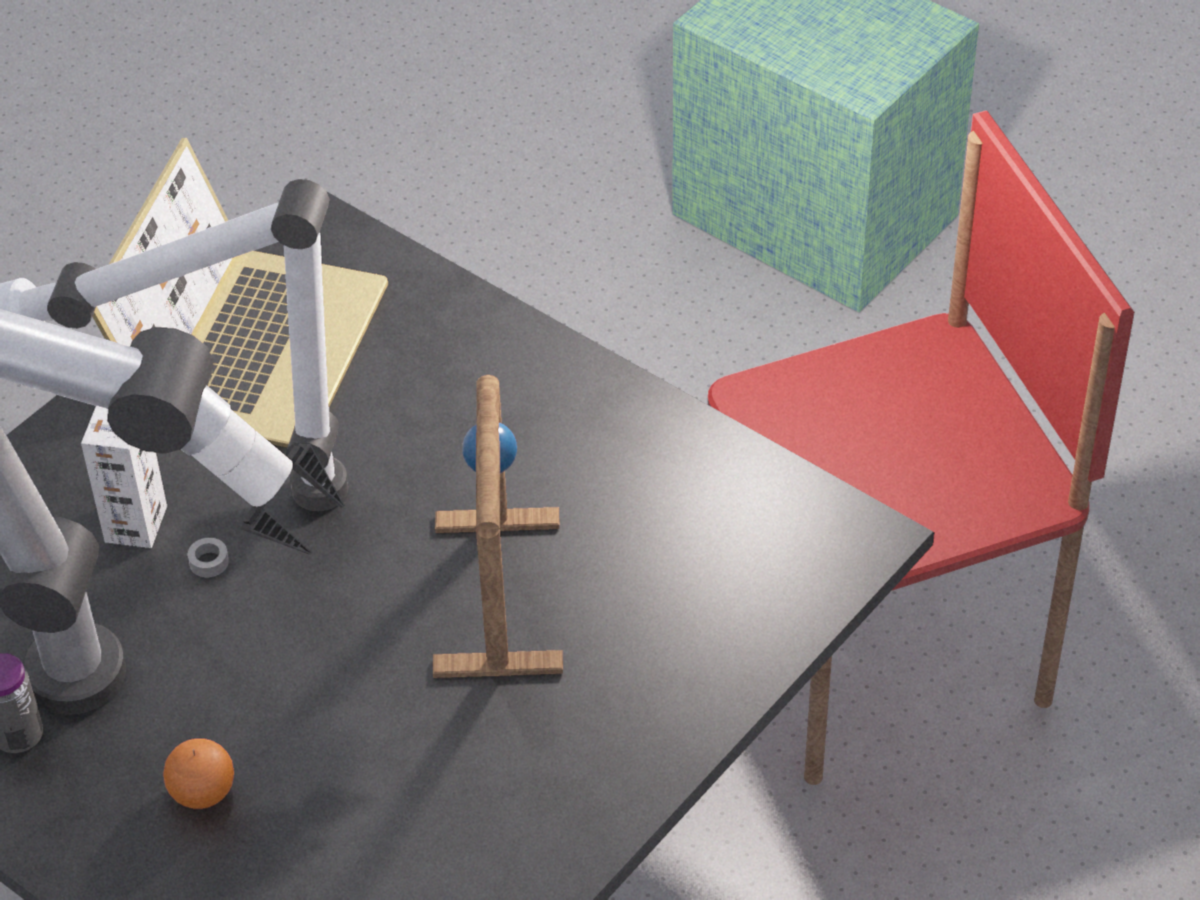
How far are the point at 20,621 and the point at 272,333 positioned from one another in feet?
2.242

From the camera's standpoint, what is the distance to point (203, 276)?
146.51 inches

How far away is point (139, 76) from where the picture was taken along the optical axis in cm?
507.7

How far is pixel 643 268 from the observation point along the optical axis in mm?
4707

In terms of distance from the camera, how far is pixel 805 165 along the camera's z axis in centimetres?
447.3

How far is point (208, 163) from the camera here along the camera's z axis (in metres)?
4.910

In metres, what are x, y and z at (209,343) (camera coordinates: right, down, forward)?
(-0.536, -0.146, 3.690)

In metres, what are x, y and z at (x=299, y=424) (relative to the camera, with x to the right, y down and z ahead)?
(-0.380, -0.032, 3.401)

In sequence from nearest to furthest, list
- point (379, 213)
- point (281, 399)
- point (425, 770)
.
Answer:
point (425, 770) → point (281, 399) → point (379, 213)

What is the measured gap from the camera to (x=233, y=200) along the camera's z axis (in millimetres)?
4843

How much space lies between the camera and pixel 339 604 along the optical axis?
339.7cm

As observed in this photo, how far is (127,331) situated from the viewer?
11.641 feet

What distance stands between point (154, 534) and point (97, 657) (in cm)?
23.7

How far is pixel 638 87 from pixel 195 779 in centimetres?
223.5

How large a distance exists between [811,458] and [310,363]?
82.0 centimetres

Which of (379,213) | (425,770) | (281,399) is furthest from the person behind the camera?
(379,213)

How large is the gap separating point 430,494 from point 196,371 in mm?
655

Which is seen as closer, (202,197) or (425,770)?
(425,770)

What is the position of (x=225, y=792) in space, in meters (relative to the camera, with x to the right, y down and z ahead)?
(-0.441, 0.404, 3.169)

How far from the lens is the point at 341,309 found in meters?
3.731

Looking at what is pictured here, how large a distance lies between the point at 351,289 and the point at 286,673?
66.2cm

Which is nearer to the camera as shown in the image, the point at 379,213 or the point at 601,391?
the point at 601,391

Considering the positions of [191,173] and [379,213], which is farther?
[379,213]
